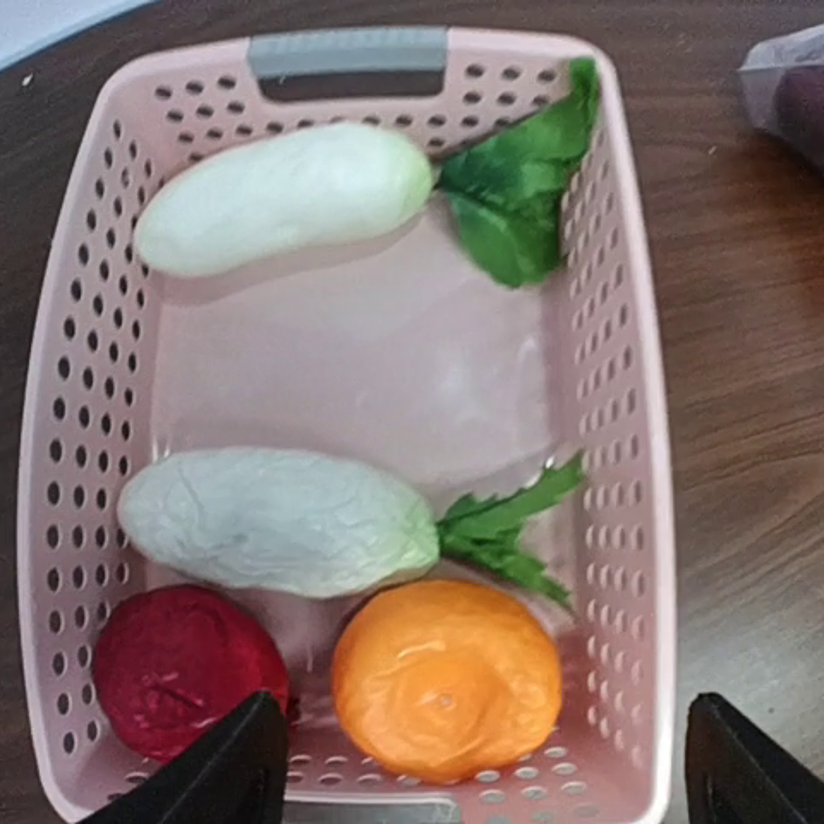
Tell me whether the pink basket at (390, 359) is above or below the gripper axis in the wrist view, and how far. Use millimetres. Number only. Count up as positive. +12
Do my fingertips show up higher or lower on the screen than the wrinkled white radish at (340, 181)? Lower.
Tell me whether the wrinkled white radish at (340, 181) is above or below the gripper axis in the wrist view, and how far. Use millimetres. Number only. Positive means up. +90
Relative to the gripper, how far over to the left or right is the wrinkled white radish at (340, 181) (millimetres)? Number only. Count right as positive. -57
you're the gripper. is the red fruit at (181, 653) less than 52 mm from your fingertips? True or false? False.
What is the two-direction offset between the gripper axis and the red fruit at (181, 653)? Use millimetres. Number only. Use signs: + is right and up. -98, -45
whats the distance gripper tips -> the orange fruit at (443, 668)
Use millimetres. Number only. 87
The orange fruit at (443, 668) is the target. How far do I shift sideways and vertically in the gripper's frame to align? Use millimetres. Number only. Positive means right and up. -13, -56
